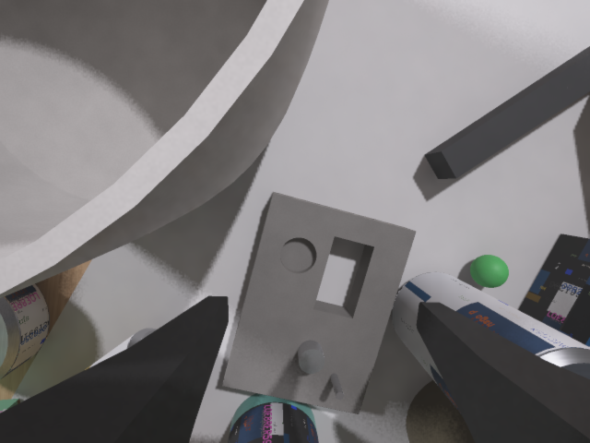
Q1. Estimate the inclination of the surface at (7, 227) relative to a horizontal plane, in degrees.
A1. 86

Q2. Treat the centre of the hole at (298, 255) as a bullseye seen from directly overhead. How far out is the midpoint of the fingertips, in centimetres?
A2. 0.3

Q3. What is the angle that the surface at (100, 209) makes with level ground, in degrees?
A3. 0

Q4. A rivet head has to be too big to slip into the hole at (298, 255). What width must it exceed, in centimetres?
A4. 2.6

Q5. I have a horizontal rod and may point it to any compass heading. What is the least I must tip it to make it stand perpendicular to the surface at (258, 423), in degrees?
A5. 0

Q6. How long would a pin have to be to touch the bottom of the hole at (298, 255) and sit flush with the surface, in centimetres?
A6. 0.6

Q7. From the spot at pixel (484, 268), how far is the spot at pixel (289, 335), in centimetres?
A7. 15.1

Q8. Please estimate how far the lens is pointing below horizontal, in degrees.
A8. 82

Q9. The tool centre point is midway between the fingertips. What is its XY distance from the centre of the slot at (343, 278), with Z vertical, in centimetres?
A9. 3.7

